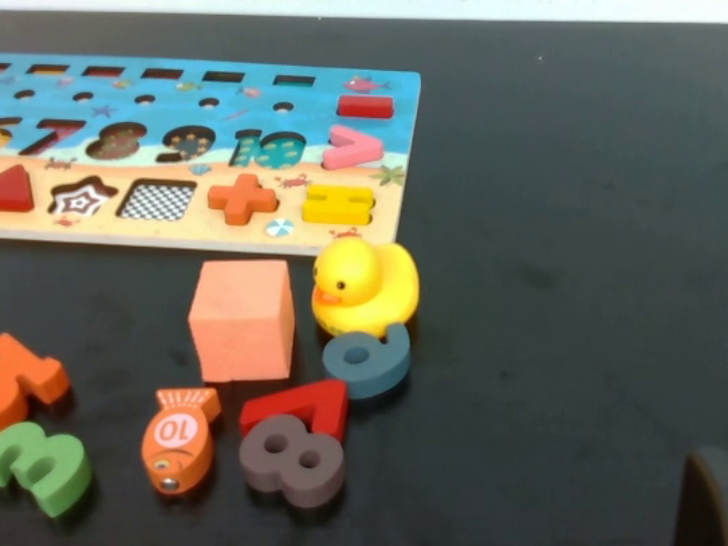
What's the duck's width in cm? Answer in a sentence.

The breadth of the duck is about 3.8 cm.

